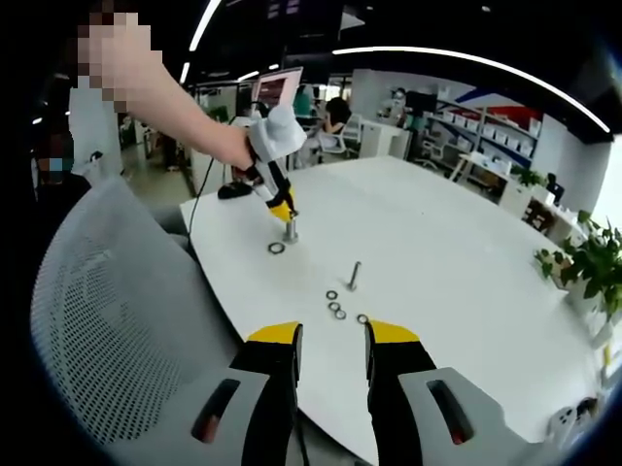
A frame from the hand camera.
Q: Tell me the distance from the viewpoint to point (328, 282).
A: It's about 34.3 centimetres away.
Q: Verify: the upright stud near (291, 230) has smaller depth from the camera than the loose bolt near (355, 276). Yes or no?
A: No
Q: Work out how far point (475, 322) is from the camera's viewpoint.
A: 27.1 centimetres, roughly.
Q: Which of the two, point (341, 104) or point (273, 116), is further from the camera?
A: It would be point (341, 104).
Q: Determine whether point (307, 353) is located at a distance greater than 10 centimetres from the camera. Yes or no?
A: Yes
Q: Does point (349, 402) lie beyond 10 centimetres of the camera? Yes or no?
A: Yes
